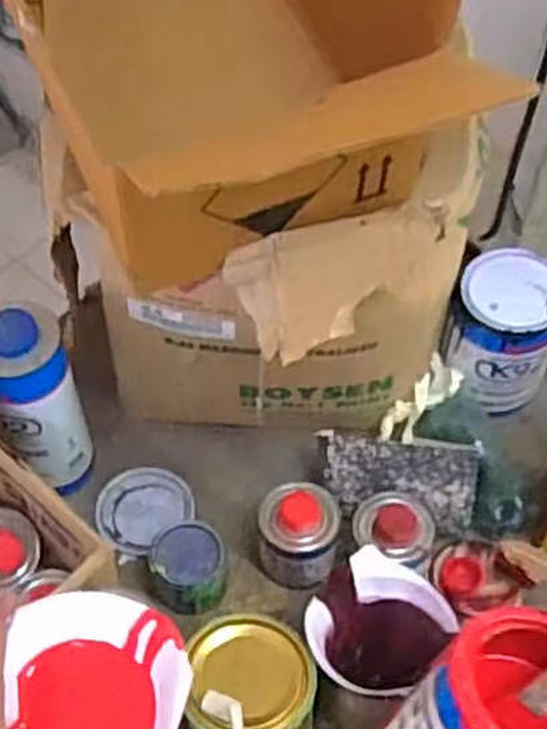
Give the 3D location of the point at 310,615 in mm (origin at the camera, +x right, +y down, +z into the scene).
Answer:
(31, 201, 694)

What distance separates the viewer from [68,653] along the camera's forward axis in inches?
20.19

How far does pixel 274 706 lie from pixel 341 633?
0.329ft

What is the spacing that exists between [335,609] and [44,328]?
0.345 meters

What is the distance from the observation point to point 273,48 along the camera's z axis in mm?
867

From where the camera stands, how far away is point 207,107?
0.845 m

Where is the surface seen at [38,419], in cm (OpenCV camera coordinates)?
(-21.9, 5.1, 81.2)

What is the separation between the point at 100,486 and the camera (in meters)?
0.912

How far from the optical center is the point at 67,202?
0.783 meters

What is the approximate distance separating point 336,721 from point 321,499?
199 mm

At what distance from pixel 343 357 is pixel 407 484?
0.136 metres

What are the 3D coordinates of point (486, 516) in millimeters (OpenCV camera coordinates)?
(199, 148, 859)

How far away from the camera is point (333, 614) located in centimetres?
71.2

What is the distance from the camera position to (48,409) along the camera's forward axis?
81.9 centimetres

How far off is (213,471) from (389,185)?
1.124 feet

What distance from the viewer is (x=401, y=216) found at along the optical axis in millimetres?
724

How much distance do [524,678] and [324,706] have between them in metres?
0.281

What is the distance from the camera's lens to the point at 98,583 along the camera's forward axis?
629 mm
